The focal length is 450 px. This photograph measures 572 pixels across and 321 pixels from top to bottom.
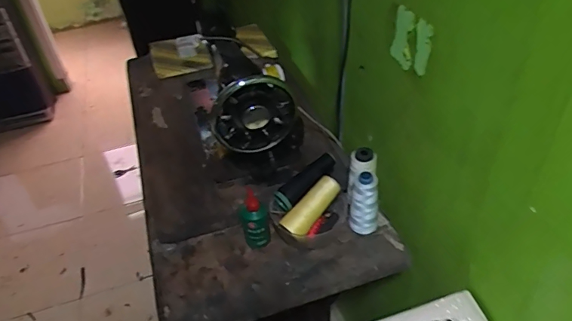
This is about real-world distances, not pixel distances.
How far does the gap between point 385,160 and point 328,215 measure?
177mm

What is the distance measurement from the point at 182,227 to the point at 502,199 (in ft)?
1.628

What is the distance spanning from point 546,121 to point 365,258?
1.144 feet

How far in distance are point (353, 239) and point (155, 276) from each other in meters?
0.323

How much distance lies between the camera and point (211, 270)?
70.6 centimetres

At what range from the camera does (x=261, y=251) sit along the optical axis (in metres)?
0.733

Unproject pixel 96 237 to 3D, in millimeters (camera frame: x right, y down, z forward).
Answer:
(-781, 319, 1871)

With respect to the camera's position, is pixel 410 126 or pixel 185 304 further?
pixel 410 126

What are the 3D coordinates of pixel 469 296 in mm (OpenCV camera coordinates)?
(258, 191, 636)

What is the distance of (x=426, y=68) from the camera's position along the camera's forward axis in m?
0.620

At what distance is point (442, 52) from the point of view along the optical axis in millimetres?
587

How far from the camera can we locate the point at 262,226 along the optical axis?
2.317ft

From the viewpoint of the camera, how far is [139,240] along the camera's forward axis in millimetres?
1778

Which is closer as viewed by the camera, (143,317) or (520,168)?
(520,168)

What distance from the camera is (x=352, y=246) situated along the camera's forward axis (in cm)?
72.5

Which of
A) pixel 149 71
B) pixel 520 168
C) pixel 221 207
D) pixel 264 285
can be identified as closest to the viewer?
pixel 520 168

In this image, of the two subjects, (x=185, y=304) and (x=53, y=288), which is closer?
(x=185, y=304)

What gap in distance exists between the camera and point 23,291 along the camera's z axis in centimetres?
160.9

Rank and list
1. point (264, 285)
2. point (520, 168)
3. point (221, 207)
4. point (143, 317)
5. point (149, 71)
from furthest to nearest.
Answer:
point (143, 317) → point (149, 71) → point (221, 207) → point (264, 285) → point (520, 168)

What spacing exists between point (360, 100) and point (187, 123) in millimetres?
367

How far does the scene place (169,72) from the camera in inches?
45.46

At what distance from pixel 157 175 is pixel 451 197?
51.8 cm

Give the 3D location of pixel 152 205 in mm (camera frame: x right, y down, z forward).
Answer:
(-236, 79, 800)
